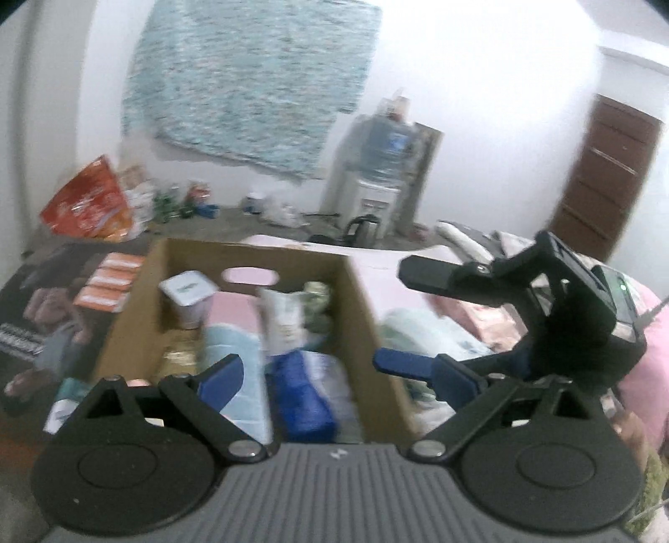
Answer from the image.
depth reading for the white tub - 38.5 centimeters.
range to the white pouch located at [280, 317] - 41.6 centimeters.
folded light blue cloth in view - Yes.
deeper of the spot at [544, 120] and the spot at [300, 289] - The spot at [544, 120].
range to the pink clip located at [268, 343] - Can't see any pink clip.
kettle in frame - Yes.
the spot at [436, 471] depth estimate - 5.2 centimeters.
